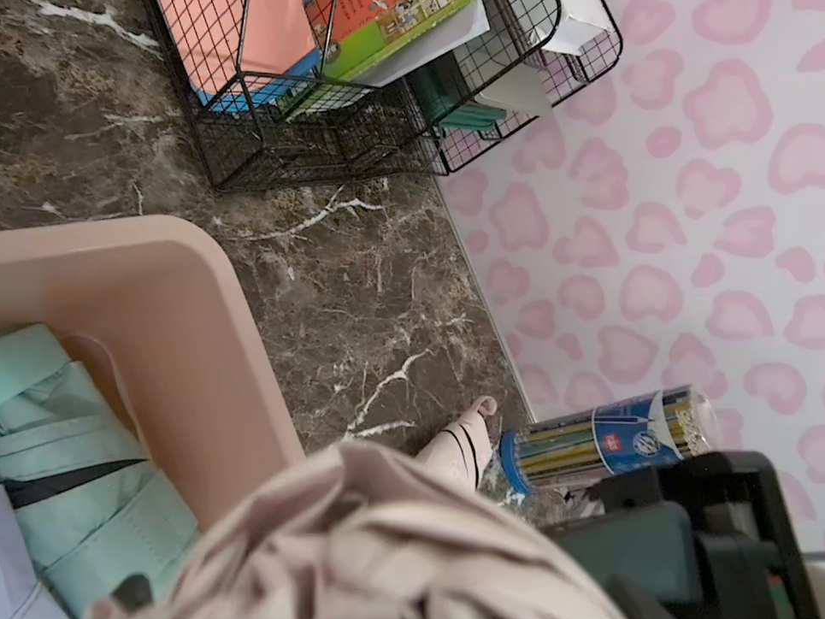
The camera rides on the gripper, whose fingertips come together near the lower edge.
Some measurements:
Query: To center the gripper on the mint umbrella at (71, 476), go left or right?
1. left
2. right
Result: 1.
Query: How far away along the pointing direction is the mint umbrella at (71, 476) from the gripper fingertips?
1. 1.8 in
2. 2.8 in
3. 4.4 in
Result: 3.
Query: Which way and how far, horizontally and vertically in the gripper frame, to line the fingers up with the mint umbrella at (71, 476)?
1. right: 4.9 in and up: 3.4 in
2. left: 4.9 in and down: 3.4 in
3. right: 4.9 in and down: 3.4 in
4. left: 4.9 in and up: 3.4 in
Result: 2.
